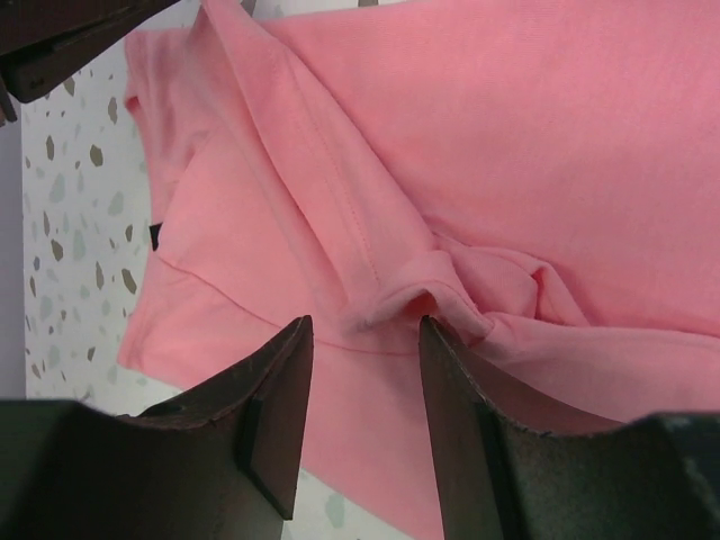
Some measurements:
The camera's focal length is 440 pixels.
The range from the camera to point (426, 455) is 7.1 inches.
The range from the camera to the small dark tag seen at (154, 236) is 10.5 inches.
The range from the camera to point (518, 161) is 5.8 inches.
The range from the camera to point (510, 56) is 5.7 inches.
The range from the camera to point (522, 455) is 2.1 inches.
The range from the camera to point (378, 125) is 6.9 inches.
